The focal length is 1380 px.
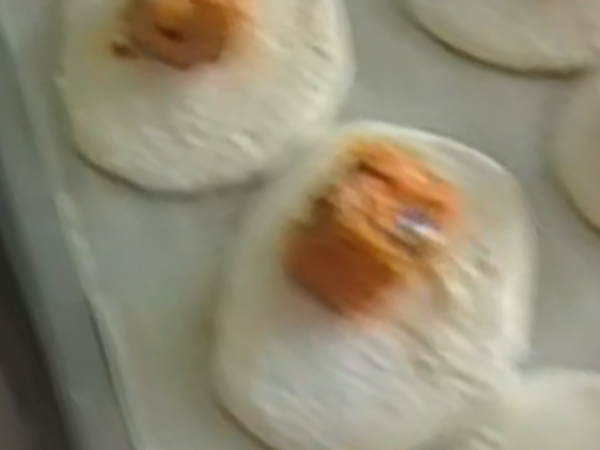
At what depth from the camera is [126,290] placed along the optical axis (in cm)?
36.3

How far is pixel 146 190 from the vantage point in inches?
15.01

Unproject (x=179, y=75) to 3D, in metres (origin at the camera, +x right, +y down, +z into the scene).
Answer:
(-0.035, -0.044, 0.399)

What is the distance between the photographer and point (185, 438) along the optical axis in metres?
0.341

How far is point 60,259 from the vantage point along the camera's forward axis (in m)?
0.369

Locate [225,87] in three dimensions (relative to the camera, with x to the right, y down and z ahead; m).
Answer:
(-0.022, -0.040, 0.398)

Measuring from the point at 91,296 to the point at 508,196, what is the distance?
120 millimetres

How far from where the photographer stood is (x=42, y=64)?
0.401 metres

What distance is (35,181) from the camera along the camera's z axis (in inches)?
15.02

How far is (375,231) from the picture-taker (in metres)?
0.345

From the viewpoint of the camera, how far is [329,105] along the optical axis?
403 millimetres

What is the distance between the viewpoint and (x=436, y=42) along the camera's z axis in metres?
0.424

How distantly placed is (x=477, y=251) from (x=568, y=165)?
0.136 feet

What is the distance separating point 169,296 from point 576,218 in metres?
0.115

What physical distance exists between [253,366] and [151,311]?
0.101 feet

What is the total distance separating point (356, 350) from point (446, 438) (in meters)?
0.031

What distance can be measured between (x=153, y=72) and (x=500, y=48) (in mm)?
106

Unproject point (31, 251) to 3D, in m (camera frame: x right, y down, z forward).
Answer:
(-0.073, 0.007, 0.371)
